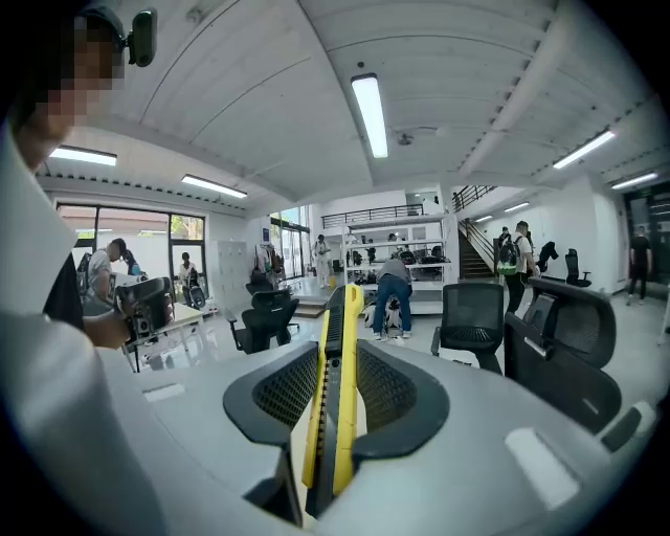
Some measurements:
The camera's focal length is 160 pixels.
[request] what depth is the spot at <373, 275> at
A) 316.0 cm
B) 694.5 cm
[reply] A) 316.0 cm
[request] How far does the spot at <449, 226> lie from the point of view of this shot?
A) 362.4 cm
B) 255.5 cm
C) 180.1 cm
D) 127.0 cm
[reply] B) 255.5 cm
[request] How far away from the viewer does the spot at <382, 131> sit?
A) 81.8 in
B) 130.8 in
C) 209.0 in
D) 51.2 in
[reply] D) 51.2 in
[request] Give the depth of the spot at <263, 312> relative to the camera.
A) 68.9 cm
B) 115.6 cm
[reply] B) 115.6 cm
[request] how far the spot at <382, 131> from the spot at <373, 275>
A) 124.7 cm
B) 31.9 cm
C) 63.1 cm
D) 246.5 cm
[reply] D) 246.5 cm
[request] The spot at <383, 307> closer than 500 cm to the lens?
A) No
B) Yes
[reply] B) Yes
